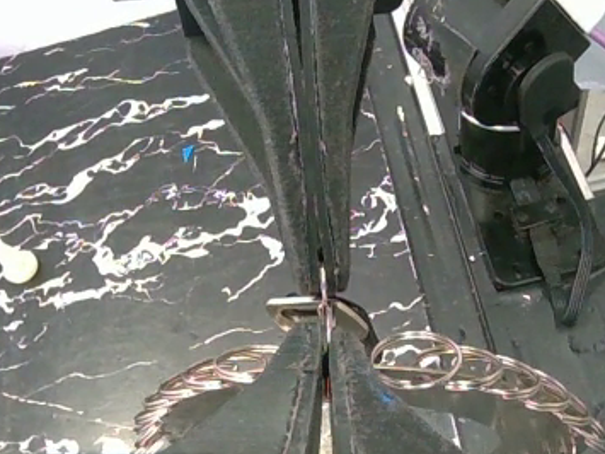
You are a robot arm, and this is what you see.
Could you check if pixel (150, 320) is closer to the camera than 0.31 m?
No
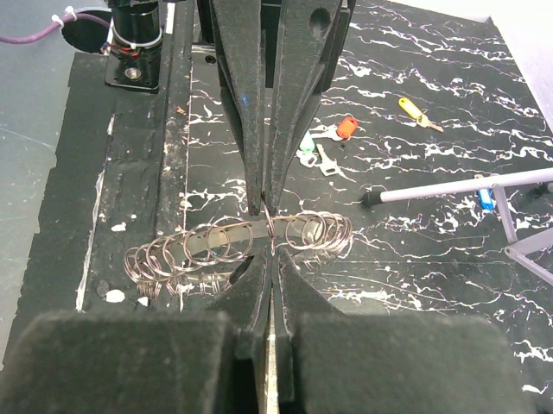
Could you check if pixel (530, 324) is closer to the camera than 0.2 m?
No
